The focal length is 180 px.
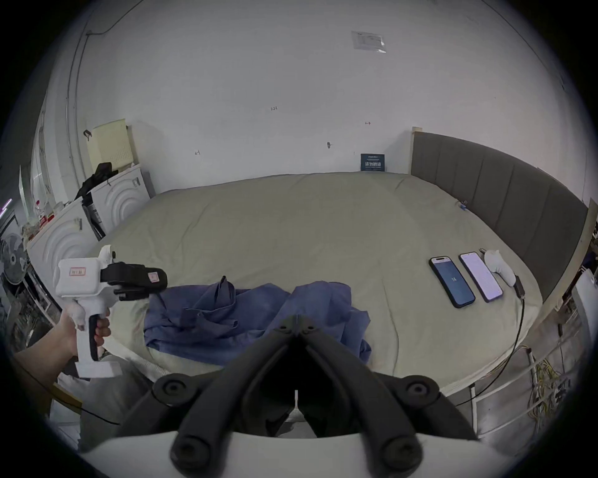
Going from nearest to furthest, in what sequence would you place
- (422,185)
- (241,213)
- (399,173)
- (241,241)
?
1. (241,241)
2. (241,213)
3. (422,185)
4. (399,173)

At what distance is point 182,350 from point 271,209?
0.538 meters

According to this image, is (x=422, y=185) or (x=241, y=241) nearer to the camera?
(x=241, y=241)

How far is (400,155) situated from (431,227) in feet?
2.777

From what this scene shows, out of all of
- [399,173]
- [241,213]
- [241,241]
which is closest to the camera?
[241,241]

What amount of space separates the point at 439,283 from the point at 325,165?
102.7cm

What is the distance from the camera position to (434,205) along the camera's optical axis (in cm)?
55.3

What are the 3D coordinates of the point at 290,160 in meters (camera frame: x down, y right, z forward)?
(-0.532, -0.058, 1.122)

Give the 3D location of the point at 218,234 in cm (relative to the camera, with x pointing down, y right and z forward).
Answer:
(-1.6, -26.0, 53.5)

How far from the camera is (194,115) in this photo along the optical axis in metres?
0.927

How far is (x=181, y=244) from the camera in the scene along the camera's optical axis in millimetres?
508

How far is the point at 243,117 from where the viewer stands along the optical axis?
95.7 centimetres

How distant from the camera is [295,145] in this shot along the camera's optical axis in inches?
41.89

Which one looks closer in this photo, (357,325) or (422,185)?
(357,325)

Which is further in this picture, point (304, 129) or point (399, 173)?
point (399, 173)

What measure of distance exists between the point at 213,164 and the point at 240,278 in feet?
3.699

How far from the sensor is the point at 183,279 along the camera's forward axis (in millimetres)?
377

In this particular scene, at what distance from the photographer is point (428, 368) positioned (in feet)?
0.579

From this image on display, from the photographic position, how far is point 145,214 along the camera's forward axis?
81.8cm

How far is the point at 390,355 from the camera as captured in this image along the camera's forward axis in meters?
0.215

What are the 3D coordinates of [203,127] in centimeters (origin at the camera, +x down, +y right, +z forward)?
(-80.5, -68.4, 98.4)

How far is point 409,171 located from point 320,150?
66.6 cm

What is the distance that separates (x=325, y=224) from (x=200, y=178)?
118.2 cm
